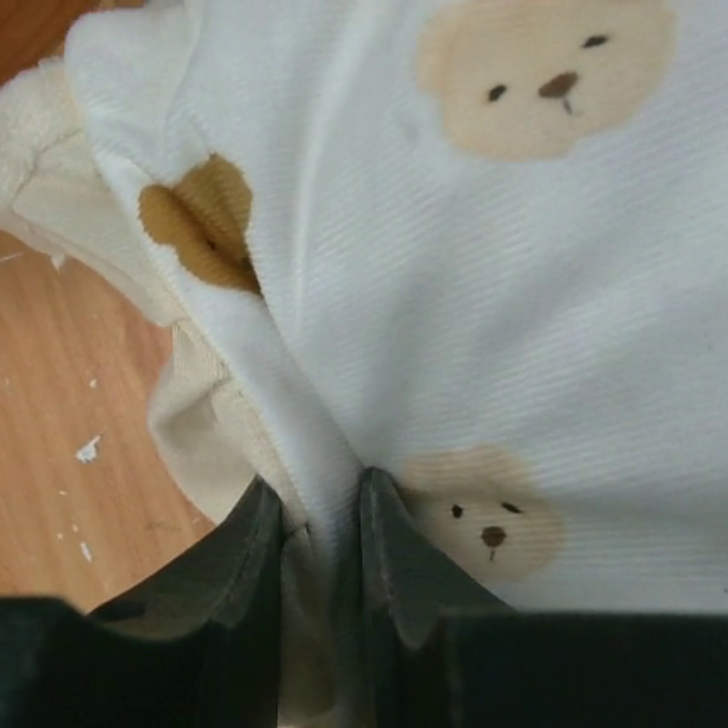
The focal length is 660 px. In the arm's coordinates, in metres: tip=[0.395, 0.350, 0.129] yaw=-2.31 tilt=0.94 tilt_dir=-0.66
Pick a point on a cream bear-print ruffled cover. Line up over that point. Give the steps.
Cream bear-print ruffled cover: at (574, 249)
Where the gripper would land: (329, 488)
Offset right in the picture ~ 0.041 m
Offset up in the picture ~ 0.036 m
Picture right, in the arm's axes = (cos(yaw), sin(yaw)) = (cos(-2.31), sin(-2.31)) = (-0.674, -0.739)
Picture up, in the arm's axes = (-sin(yaw), cos(yaw)) = (0.739, -0.674)
Move = offset right * picture right + offset up * picture up = 0.041 * (-0.674, -0.739) + 0.036 * (0.739, -0.674) = (-0.001, -0.055) m
Goal = tip + move = (0.395, 0.350) + (-0.001, -0.055) = (0.394, 0.295) m
Length of the move = sqrt((-0.001)**2 + (-0.055)**2) = 0.055 m
Already lined up (within 0.02 m)? 0.055 >= 0.02, so no
